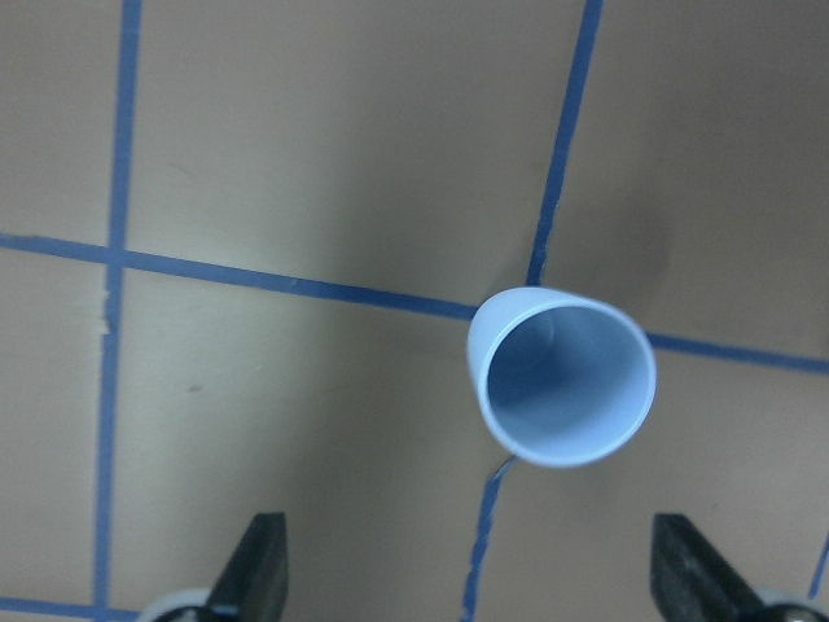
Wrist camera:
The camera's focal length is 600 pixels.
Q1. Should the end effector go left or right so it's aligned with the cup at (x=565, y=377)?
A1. Right, as far as I can tell.

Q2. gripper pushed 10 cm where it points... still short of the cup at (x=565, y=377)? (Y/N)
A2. Y

